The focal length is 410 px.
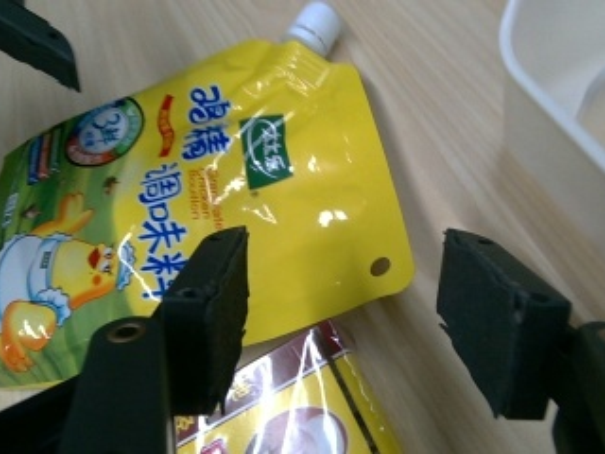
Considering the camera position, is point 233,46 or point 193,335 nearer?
point 193,335

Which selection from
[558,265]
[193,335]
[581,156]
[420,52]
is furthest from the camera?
[420,52]

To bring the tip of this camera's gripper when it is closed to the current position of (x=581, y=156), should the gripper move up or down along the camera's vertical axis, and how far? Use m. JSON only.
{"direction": "up", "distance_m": 0.026}

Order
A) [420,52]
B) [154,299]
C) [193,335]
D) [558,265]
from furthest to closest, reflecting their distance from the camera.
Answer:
[420,52] → [154,299] → [558,265] → [193,335]

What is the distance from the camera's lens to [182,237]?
16.0 cm

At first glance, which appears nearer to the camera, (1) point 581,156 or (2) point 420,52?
(1) point 581,156

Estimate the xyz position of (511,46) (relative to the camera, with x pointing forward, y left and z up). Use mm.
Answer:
(108, -55, 48)

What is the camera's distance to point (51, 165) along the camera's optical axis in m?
0.198

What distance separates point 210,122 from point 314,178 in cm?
6.2

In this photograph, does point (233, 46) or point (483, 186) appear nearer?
point (483, 186)

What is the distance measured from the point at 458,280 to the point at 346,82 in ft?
0.351

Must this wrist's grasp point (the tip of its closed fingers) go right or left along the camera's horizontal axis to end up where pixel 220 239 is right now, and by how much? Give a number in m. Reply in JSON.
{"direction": "left", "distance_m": 0.028}

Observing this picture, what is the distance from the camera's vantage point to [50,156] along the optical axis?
0.664 ft

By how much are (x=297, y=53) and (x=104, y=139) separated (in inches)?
3.92

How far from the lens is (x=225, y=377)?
0.260 feet

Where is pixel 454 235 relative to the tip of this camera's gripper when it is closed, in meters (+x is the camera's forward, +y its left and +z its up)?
(-0.018, -0.026, 0.007)

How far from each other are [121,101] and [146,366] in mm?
181

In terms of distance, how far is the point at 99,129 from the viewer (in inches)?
7.83

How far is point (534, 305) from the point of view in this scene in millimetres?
66

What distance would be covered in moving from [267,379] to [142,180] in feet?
0.330

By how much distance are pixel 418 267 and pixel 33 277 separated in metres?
0.159

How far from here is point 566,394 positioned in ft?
0.217

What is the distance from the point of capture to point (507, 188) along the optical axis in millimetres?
146

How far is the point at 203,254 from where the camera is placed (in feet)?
0.278

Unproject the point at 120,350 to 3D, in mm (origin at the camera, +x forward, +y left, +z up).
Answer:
(62, 27, -19)

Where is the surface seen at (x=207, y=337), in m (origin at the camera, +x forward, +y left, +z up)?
(0.068, 0.016, -0.018)

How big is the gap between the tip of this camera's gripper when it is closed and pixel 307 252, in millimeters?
33
